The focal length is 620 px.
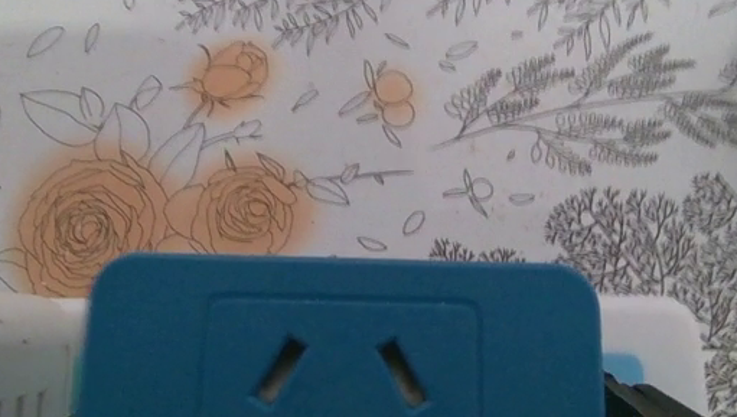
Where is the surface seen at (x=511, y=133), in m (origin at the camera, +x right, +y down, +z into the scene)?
(0.039, -0.020, 0.167)

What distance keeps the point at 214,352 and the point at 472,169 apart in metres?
0.109

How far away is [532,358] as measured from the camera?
71 mm

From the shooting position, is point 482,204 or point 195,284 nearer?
point 195,284

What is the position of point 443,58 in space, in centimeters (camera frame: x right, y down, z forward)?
(2.1, -4.2, 17.1)

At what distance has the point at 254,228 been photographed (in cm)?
16.3

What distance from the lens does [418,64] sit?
17.1 centimetres

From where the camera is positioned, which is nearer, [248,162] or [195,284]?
[195,284]

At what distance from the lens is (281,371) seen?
0.070m

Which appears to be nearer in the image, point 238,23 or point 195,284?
point 195,284

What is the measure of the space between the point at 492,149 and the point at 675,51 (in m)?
0.059

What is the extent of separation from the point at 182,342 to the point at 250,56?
4.67 inches

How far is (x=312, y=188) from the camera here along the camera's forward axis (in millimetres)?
165

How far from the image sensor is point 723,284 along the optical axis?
157mm

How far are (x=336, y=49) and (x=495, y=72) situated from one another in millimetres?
44

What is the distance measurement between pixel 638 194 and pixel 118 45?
14.8cm

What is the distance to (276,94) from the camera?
6.71 inches

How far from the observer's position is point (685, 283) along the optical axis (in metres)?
0.157

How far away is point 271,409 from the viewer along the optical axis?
68 mm

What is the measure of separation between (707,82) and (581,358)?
129 millimetres

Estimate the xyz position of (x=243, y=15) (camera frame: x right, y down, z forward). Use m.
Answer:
(-0.036, -0.055, 0.175)
